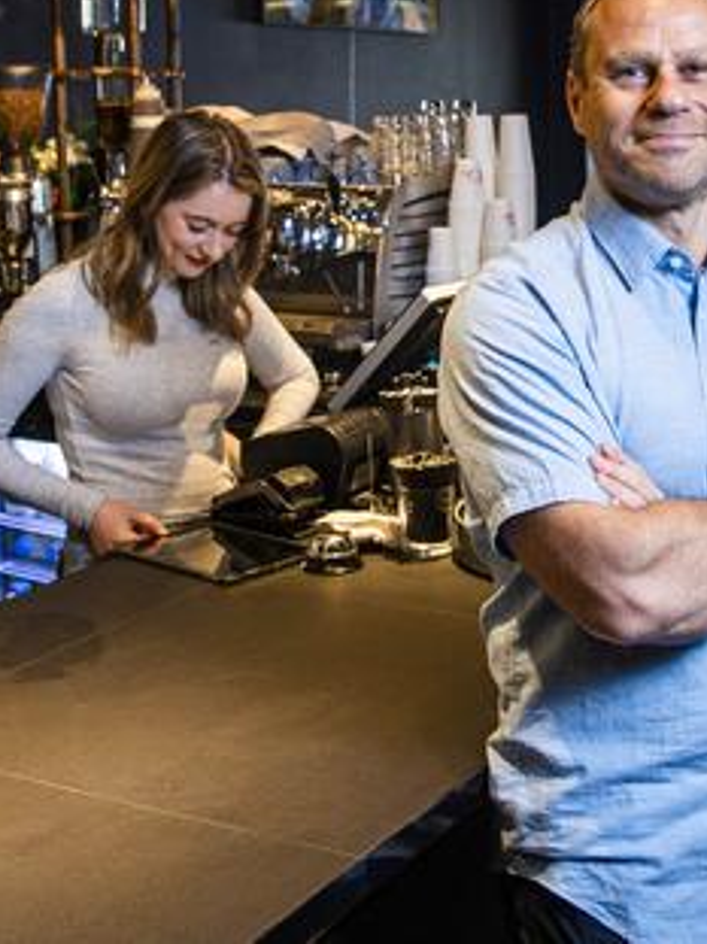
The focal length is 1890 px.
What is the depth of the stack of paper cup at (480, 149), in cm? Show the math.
Edges: (483, 114), (488, 194)
Real size ≈ 20.5 cm
Apparent size = sqrt((488 - 483)^2 + (194 - 114)^2) = 80 px
Distance = focal length * real size / apparent size = 1890 * 20.5 / 80 = 484.3 cm
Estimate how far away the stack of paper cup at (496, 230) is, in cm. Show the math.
Edges: (495, 196), (490, 260)
Real size ≈ 15.5 cm
Apparent size = sqrt((495 - 490)^2 + (260 - 196)^2) = 64 px
Distance = focal length * real size / apparent size = 1890 * 15.5 / 64 = 457.7 cm
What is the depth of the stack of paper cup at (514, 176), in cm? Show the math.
Edges: (516, 113), (516, 239)
Real size ≈ 33.2 cm
Apparent size = 239 - 113 = 126 px
Distance = focal length * real size / apparent size = 1890 * 33.2 / 126 = 498.0 cm
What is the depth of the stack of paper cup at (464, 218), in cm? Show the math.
Edges: (470, 158), (460, 280)
Real size ≈ 28.7 cm
Apparent size = sqrt((470 - 460)^2 + (280 - 158)^2) = 122 px
Distance = focal length * real size / apparent size = 1890 * 28.7 / 122 = 444.6 cm
